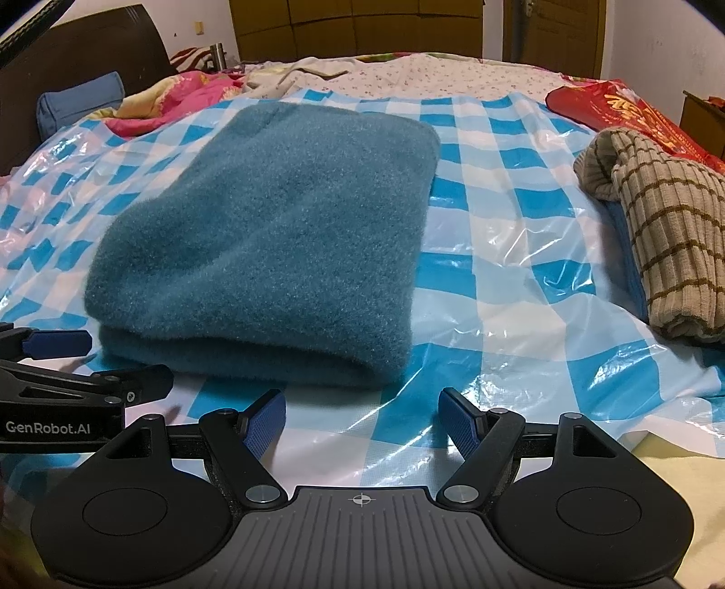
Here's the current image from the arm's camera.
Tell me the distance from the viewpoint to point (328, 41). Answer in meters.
Looks like 1.630 m.
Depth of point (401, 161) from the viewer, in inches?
Around 8.1 in.
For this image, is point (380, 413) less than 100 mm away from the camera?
No.
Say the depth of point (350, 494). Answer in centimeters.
5.8 cm from the camera.
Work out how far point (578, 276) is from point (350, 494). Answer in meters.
0.245 m or so.
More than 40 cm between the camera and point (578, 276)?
No.
